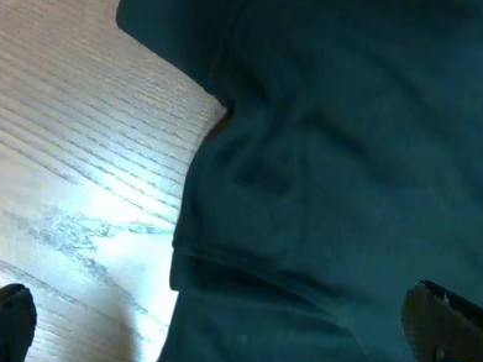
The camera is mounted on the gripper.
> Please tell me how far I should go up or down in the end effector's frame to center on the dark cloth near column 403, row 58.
up 2.2 cm
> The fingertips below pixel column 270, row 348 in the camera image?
no
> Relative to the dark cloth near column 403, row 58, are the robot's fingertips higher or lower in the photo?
lower
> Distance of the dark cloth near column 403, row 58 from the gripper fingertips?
~20.8 cm
